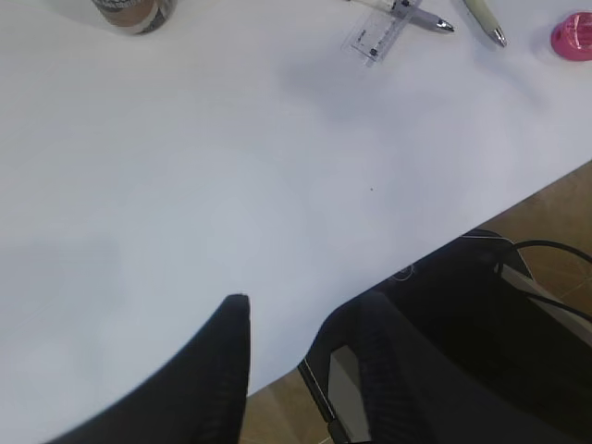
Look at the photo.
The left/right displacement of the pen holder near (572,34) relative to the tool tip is 22cm to the right.
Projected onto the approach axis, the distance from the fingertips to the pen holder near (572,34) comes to 30cm.
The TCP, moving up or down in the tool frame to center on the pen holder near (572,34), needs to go 7cm up.
